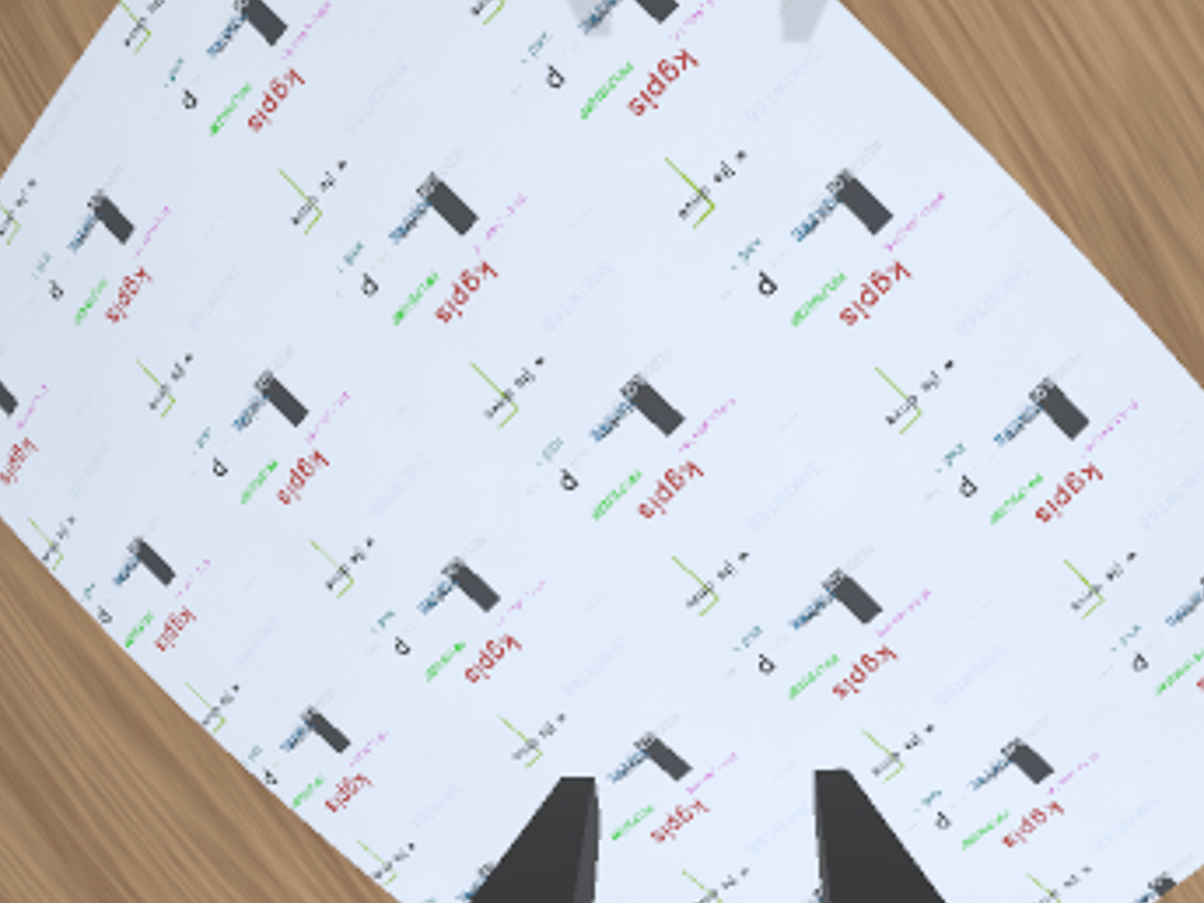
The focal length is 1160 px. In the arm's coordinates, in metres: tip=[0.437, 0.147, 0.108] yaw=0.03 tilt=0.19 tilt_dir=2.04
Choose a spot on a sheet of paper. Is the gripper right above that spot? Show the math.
Sheet of paper: pixel (617, 404)
Going straight down, the gripper lands at: (751, 526)
Offset right in the picture: about -0.024 m
Offset up in the picture: about 0.025 m
Picture right, in the arm's axes = (cos(yaw), sin(yaw)) = (cos(0.03), sin(0.03)) = (1.000, 0.030)
Picture up, in the arm's axes = (-sin(yaw), cos(yaw)) = (-0.030, 1.000)
Move = offset right * picture right + offset up * picture up = -0.024 * (1.000, 0.030) + 0.025 * (-0.030, 1.000) = (-0.025, 0.024) m
Target = tip + move = (0.437, 0.147) + (-0.025, 0.024) = (0.412, 0.171) m
Length of the move = sqrt((-0.025)^2 + 0.024^2) = 0.035 m
Lined up (within 0.02 m)? 0.035 >= 0.02, so no
